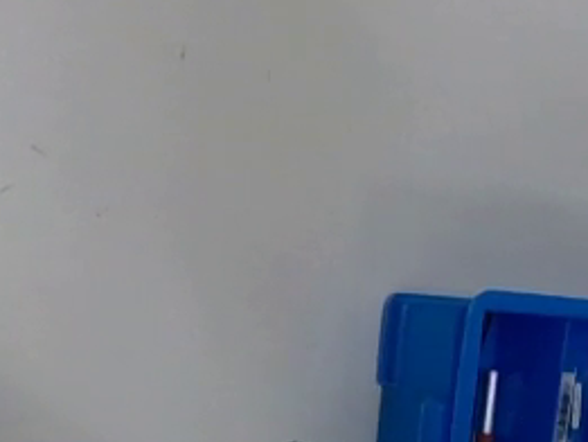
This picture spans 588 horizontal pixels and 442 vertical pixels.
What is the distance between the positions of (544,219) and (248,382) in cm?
23.3

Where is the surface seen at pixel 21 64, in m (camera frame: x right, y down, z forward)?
(-0.137, -0.079, 0.446)

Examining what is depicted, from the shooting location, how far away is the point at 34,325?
443 mm

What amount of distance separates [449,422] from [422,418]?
0.026 metres

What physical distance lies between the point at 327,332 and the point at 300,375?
3.0 centimetres

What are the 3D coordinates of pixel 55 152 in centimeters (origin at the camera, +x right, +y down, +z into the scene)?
(-12.2, -3.5, 45.2)

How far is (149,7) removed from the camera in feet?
1.579

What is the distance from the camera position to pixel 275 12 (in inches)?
20.37

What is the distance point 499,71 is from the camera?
0.594 meters

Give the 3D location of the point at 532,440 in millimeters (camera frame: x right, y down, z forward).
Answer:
(150, 139, 571)

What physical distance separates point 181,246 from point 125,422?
101mm

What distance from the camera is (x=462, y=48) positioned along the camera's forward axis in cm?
58.0

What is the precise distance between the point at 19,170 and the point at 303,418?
0.216 meters

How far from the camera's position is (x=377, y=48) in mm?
549

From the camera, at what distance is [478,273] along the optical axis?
58.3 centimetres

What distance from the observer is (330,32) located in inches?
21.03

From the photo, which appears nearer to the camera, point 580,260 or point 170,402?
point 170,402

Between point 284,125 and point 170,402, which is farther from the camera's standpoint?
point 284,125

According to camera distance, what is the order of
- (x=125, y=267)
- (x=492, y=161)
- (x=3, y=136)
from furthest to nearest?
(x=492, y=161) > (x=125, y=267) > (x=3, y=136)

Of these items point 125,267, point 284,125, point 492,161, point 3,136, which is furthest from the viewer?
point 492,161

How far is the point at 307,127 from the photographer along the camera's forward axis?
525 millimetres

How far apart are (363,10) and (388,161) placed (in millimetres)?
87
